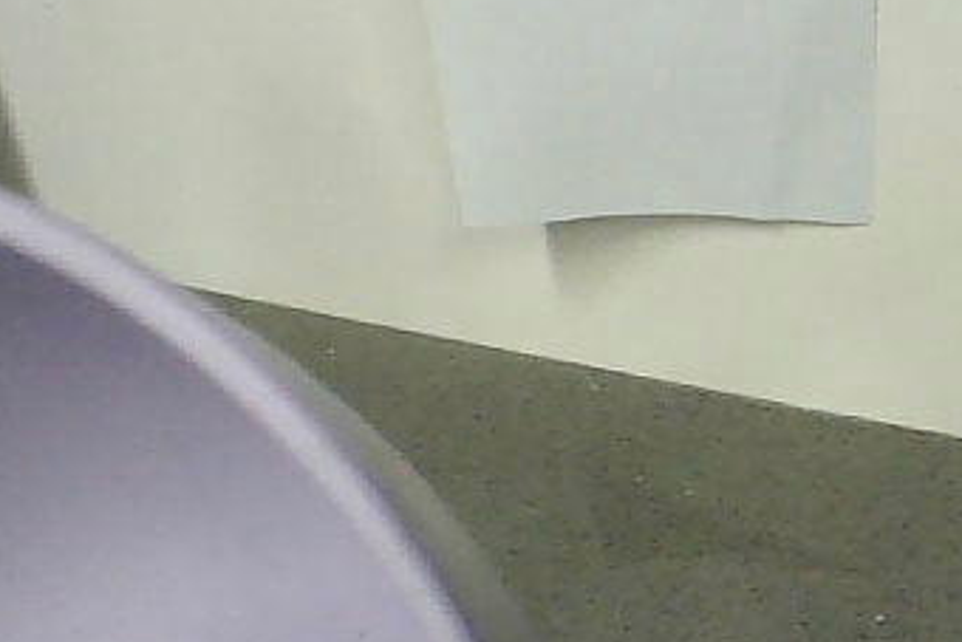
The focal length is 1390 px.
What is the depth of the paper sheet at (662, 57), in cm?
64.3
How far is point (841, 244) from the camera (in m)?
0.688
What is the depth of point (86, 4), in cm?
84.9
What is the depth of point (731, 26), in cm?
62.7
